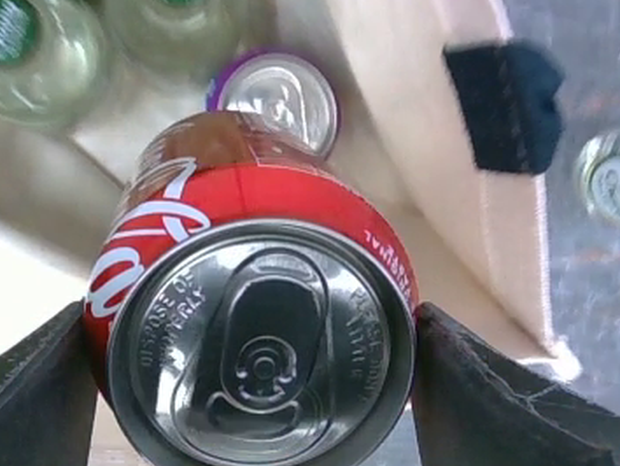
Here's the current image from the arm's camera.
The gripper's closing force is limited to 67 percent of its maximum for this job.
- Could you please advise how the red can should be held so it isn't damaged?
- Grip it gently but securely around its sides, so that the thin metal doesn't dent.
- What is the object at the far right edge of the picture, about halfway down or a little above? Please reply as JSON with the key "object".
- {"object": "can"}
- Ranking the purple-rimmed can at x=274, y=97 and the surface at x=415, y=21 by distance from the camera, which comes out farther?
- The purple-rimmed can at x=274, y=97.
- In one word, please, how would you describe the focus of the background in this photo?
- Blurry
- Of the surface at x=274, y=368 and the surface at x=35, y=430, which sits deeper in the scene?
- The surface at x=274, y=368.
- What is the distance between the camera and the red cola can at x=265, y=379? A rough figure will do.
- Approx. 121 mm.
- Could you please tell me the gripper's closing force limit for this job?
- 67 percent of maximum
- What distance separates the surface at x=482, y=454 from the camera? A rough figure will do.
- Approx. 100 mm.
